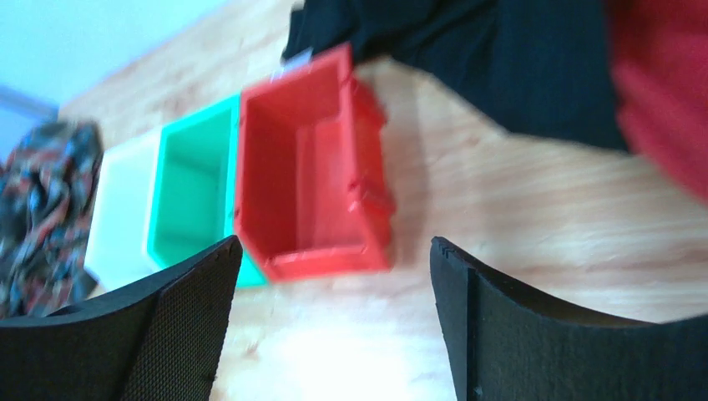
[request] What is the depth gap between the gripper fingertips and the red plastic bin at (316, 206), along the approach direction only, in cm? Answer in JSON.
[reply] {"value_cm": 14.7}
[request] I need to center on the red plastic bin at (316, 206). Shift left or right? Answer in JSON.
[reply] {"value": "left"}
